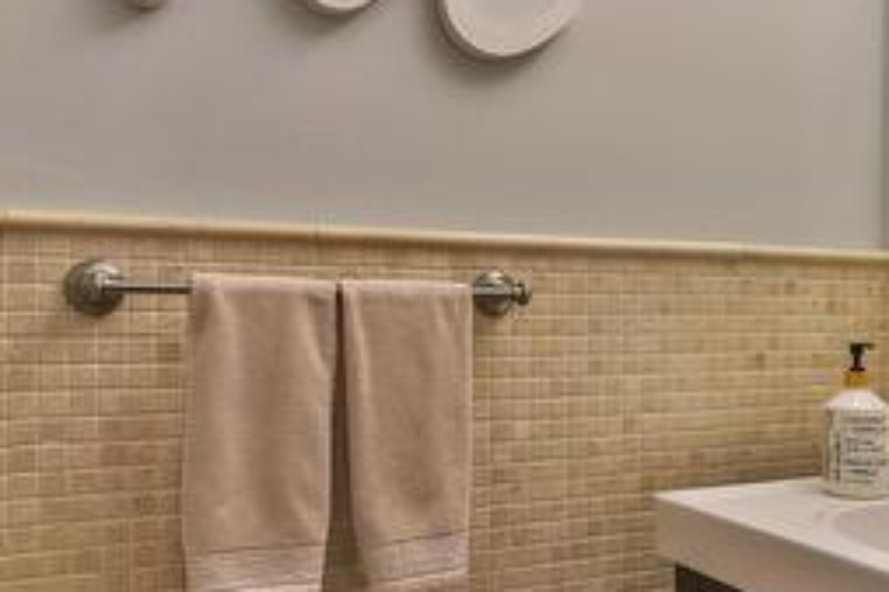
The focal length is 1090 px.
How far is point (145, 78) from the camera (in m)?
1.11
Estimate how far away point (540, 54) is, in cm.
130.8
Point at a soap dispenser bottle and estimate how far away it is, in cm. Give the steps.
Location: (859, 436)
Edge pixels: (859, 341), (859, 499)
Size in pixels = 499 - 341 = 158 px
Physical size ~ 18.3 cm
Distance = focal length * physical size / size in pixels = 1090 * 18.3 / 158 = 126.2 cm
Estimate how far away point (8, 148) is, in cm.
106.5
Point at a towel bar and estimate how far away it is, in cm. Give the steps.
Location: (117, 288)
Edge pixels: (64, 288), (533, 296)
Size in pixels = sqrt((533 - 64)**2 + (296 - 288)**2) = 469 px
Physical size ~ 45.8 cm
Distance = focal length * physical size / size in pixels = 1090 * 45.8 / 469 = 106.4 cm
